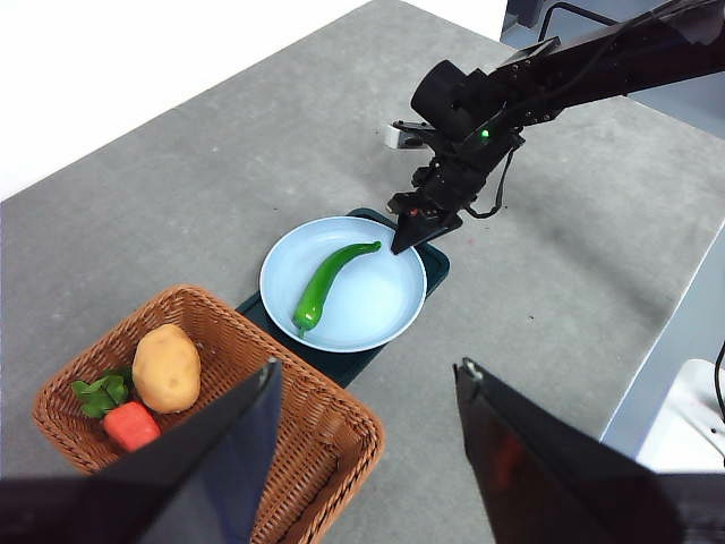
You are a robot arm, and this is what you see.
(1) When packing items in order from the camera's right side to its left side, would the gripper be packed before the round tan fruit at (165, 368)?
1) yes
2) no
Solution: 1)
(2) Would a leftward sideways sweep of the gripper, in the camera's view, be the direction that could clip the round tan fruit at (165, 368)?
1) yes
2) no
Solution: 1)
